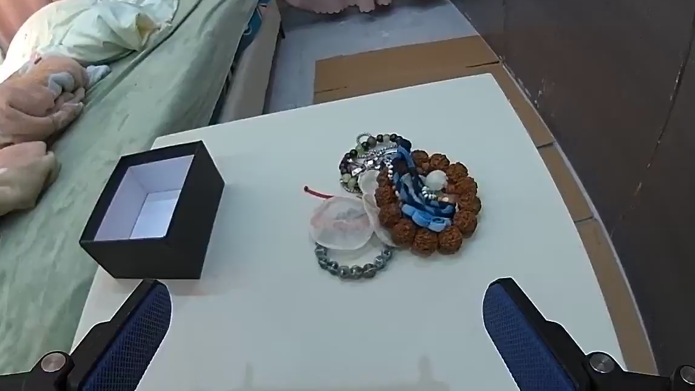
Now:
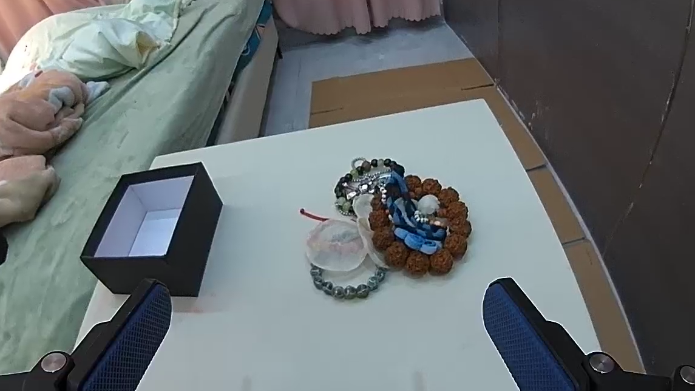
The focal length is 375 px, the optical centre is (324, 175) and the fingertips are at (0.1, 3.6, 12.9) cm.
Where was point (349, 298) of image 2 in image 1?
[355, 278]
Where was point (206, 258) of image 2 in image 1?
[207, 239]
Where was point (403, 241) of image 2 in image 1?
[411, 218]
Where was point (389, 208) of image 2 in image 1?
[396, 185]
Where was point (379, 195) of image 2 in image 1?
[385, 171]
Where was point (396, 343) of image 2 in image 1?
[403, 325]
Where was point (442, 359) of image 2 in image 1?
[451, 343]
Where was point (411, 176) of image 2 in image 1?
[418, 152]
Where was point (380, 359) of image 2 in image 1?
[387, 342]
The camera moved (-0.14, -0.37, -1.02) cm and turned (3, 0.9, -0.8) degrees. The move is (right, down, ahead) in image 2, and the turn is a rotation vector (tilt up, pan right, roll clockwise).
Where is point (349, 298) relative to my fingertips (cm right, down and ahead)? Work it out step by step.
In image 1: (355, 278)
Lens distortion: small
Without the rotation = (355, 278) rotated by (-3, -0.9, 0.8) degrees = (348, 300)
Parallax in y = 300 - 298 = 2 px, too small to triangulate
Depth by eye ≈ 27.1 cm
Right of the camera ≈ 1.8 cm
Down from the camera ≈ 9.2 cm
Offset = (right, down, depth) - fingertips = (1.8, 9.2, 27.1) - (0.1, 3.6, 12.9) = (1.7, 5.6, 14.2) cm
Would the fingertips close on that exact spot? no
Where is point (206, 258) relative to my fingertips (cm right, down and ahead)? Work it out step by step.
In image 1: (207, 239)
Lens distortion: small
Without the rotation = (207, 239) rotated by (-3, -0.9, 0.8) degrees = (198, 258)
Parallax in x = 198 - 206 = -8 px, too small to triangulate
Depth by eye ≈ 32.7 cm
Right of the camera ≈ -10.9 cm
Down from the camera ≈ 7.7 cm
Offset = (right, down, depth) - fingertips = (-10.9, 7.7, 32.7) - (0.1, 3.6, 12.9) = (-11.0, 4.1, 19.8) cm
Would the fingertips close on that exact spot? no
